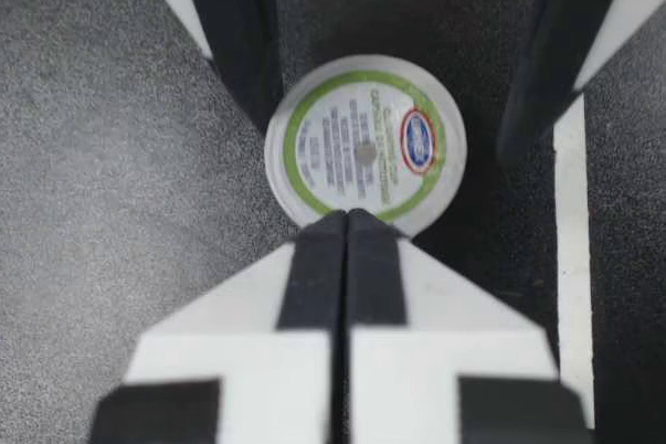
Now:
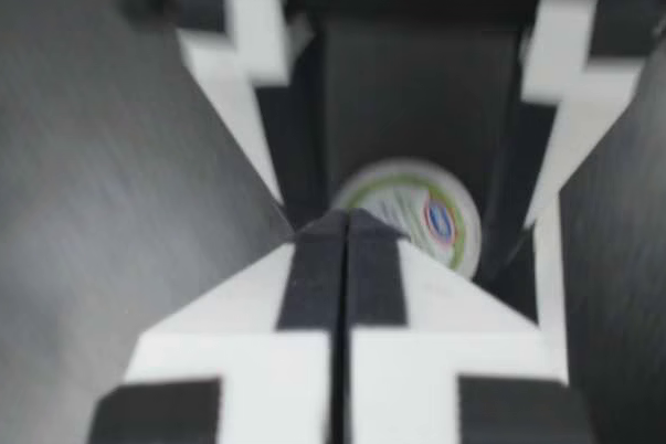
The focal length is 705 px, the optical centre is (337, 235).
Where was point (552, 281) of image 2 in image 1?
[574, 197]
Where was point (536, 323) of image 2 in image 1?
[554, 249]
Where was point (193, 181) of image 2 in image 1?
[128, 82]
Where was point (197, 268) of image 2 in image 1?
[136, 191]
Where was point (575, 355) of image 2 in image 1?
[602, 288]
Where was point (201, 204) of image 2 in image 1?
[139, 111]
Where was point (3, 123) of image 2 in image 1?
out of view
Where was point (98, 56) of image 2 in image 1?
out of view
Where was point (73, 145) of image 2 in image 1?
out of view
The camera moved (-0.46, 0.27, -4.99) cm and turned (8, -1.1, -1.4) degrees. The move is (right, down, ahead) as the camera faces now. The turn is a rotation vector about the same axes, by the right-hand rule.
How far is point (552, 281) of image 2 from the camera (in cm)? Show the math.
Match in image 1: (574, 197)
Lens distortion: small
Corrected for the turn = (574, 197) rotated by (-8, 1.1, 1.4) degrees = (590, 302)
Parallax in x = 590 - 552 = 38 px
Pixels from centre = 590 - 337 = 253 px
Depth = (focal length × move right - pixels from centre × move ahead) / parallax = (705 × (-0.46) - 253 × (-4.99)) / 38 = (-324.3 - (-1262.47)) / 38 = 938.17 / 38 = 24.7 cm
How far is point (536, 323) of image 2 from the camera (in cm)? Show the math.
Match in image 1: (554, 249)
Lens distortion: small
Corrected for the turn = (554, 249) rotated by (-8, 1.1, 1.4) degrees = (570, 354)
Parallax in x = 570 - 536 = 34 px
Pixels from centre = 570 - 337 = 233 px
Depth = (focal length × move right - pixels from centre × move ahead) / parallax = (705 × (-0.46) - 233 × (-4.99)) / 34 = (-324.3 - (-1162.67)) / 34 = 838.37 / 34 = 24.7 cm
